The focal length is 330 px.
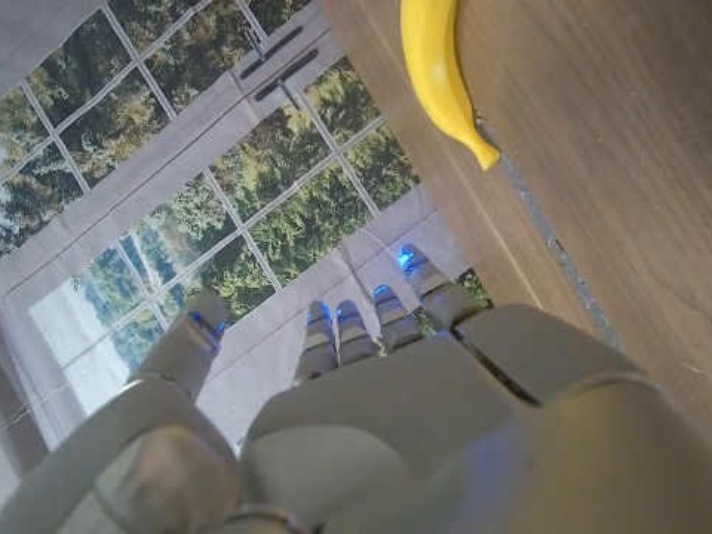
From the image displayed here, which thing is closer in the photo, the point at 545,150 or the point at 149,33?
the point at 545,150

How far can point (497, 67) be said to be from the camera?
0.22m

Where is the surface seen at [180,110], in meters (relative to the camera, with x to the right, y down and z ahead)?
(-0.306, -0.249, 0.575)

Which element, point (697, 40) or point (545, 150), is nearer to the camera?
point (697, 40)

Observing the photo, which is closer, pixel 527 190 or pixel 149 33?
pixel 527 190

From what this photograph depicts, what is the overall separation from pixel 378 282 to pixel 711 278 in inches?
16.04

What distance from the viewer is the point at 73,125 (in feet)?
1.94

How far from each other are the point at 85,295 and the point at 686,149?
0.76 meters

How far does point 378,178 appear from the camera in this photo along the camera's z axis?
552mm

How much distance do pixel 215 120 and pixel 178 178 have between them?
0.11 metres

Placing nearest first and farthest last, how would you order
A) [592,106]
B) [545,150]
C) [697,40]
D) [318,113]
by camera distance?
[697,40] → [592,106] → [545,150] → [318,113]

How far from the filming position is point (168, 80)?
0.58m

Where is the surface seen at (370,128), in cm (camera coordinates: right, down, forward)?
(2.2, -20.9, 55.3)

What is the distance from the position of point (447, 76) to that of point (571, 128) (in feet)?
0.32

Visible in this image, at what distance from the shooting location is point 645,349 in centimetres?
23.6

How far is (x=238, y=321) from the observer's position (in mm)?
555

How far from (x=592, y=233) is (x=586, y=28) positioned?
4.62 inches

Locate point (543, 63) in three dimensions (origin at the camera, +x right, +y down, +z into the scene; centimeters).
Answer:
(10.2, -10.2, 18.6)

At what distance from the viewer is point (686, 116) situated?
0.445 feet

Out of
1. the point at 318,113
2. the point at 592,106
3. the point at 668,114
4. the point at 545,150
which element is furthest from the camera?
the point at 318,113

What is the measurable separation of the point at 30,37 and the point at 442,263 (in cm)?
83.0

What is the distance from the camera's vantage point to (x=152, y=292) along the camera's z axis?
0.57 meters

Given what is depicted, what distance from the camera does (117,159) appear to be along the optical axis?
58.1 cm
